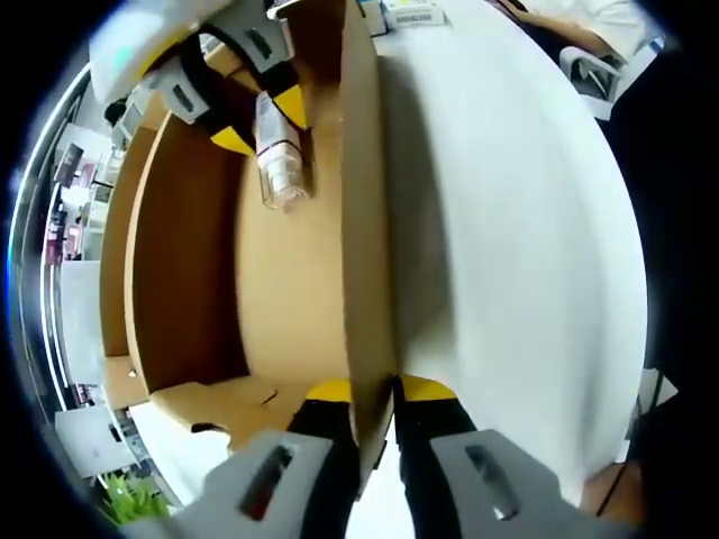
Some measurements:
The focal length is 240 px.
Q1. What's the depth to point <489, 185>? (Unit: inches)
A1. 5.4in

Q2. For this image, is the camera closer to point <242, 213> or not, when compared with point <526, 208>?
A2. No

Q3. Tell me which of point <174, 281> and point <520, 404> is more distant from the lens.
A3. Point <174, 281>

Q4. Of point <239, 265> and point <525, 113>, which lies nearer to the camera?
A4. Point <525, 113>

